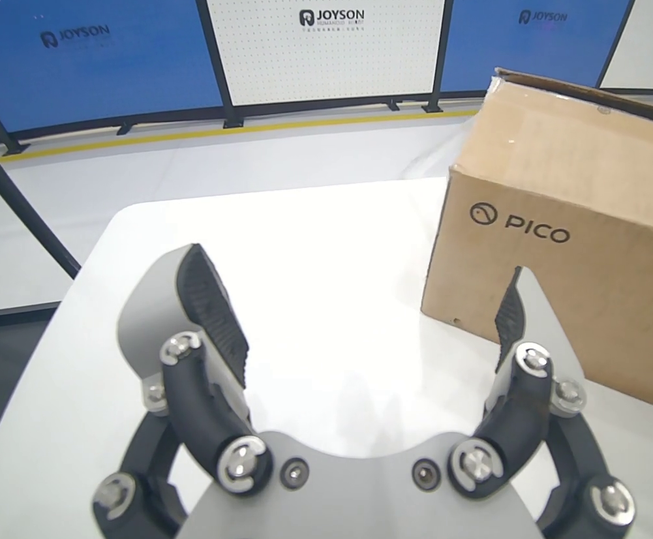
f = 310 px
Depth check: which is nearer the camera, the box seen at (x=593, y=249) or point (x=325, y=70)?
The box seen at (x=593, y=249)
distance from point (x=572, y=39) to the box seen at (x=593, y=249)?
Approximately 118.9 inches
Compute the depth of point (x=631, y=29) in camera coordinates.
Approximately 75.4 inches
